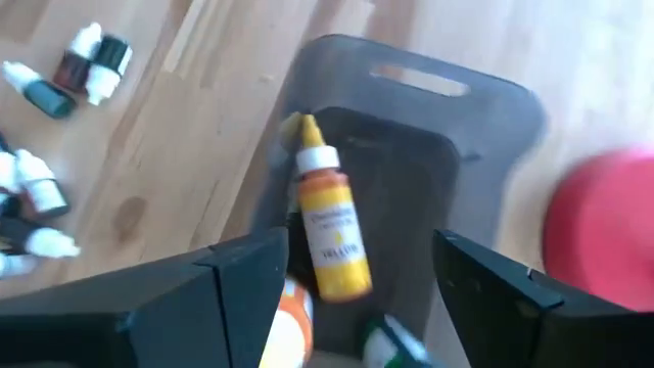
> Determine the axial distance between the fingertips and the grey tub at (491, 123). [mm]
That'd be 167 mm.
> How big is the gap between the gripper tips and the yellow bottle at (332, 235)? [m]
Roughly 0.097 m.
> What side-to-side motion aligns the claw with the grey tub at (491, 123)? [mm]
That's 114 mm to the right.
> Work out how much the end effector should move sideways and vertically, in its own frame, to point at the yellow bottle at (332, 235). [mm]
It's 11 mm to the left and 46 mm down.
